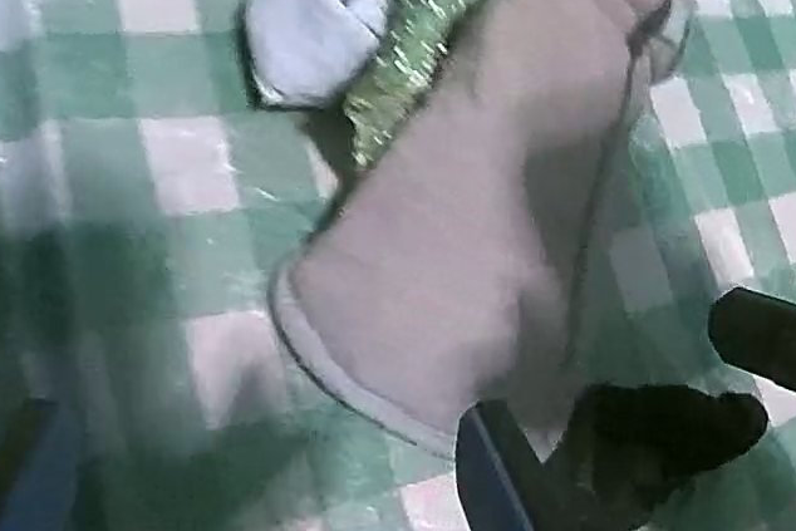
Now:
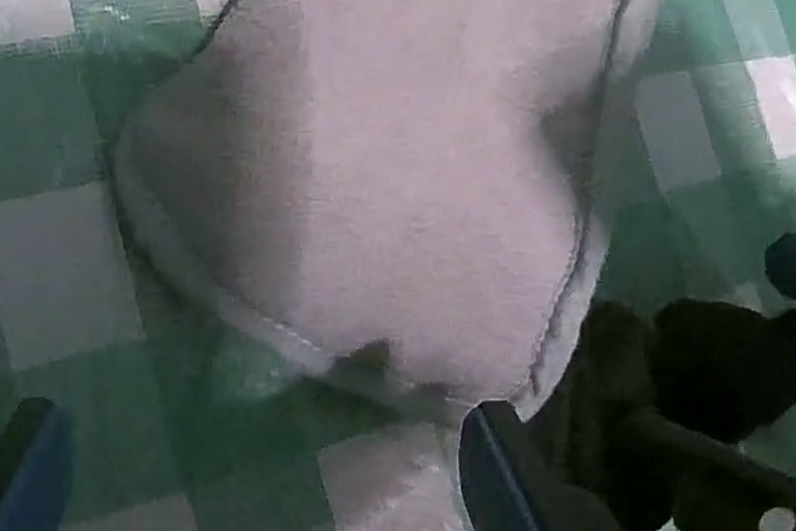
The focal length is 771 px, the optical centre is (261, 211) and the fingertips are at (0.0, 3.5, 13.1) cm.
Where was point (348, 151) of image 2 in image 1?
[428, 289]
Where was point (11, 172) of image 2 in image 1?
[205, 299]
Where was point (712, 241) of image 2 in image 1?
[669, 348]
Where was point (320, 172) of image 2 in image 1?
[411, 303]
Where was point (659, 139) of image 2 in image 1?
[628, 277]
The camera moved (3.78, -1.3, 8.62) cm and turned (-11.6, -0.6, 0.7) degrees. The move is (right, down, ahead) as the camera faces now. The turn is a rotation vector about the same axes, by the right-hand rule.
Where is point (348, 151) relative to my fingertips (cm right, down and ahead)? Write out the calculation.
In image 1: (428, 289)
Lens distortion: small
Corrected for the turn = (428, 289) rotated by (11.6, 0.6, -0.7) degrees = (437, 130)
Parallax in x = 437 - 348 = 89 px
Pixels from centre = 437 - 261 = 176 px
Depth = (focal length * move right - pixels from centre * move ahead) / parallax = (771 * 3.78 - 176 * 8.62) / 89 = (2914.38 - 1517.12) / 89 = 1397.26 / 89 = 15.7 cm
Right of the camera = (x - centre x) * depth / focal length = (348 - 261) * 15.7 / 771 = 1.8 cm
Down from the camera = (y - centre y) * depth / focal length = (151 - 211) * 15.7 / 771 = -1.2 cm
From the fingertips = (right, down, depth) - fingertips = (1.8, -1.2, 15.7) - (0.0, 3.5, 13.1) = (1.8, -4.7, 2.6) cm
Between the fingers? no
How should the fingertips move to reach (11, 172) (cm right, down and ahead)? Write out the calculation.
In image 1: (205, 299)
Lens distortion: small
Corrected for the turn = (205, 299) rotated by (11.6, 0.6, -0.7) degrees = (213, 143)
Parallax in x = 213 - 11 = 202 px
Pixels from centre = 213 - 261 = -48 px
Depth = (focal length * move right - pixels from centre * move ahead) / parallax = (771 * 3.78 - (-48) * 8.62) / 202 = (2914.38 - (-413.76)) / 202 = 3328.14 / 202 = 16.5 cm
Right of the camera ~ -5.5 cm
Down from the camera ~ -0.9 cm
From the fingertips = (right, down, depth) - fingertips = (-5.5, -0.9, 16.5) - (0.0, 3.5, 13.1) = (-5.5, -4.4, 3.4) cm
Between the fingers? no
